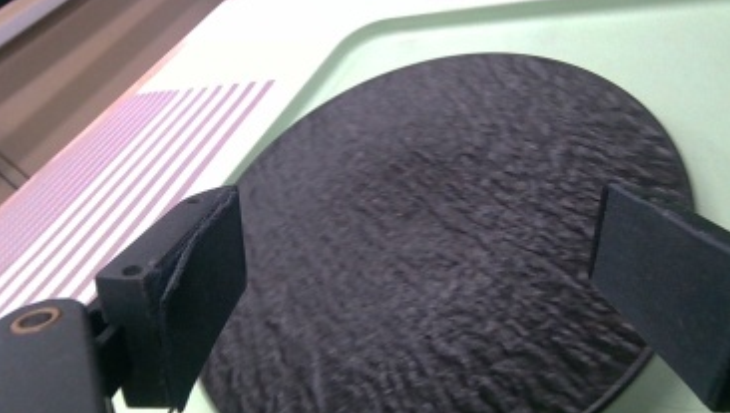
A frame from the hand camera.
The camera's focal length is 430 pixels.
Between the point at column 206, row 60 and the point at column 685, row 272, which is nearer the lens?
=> the point at column 685, row 272
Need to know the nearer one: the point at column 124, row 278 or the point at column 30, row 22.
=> the point at column 124, row 278
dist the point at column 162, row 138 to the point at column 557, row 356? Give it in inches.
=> 14.2 in
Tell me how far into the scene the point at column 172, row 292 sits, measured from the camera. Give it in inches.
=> 2.8 in
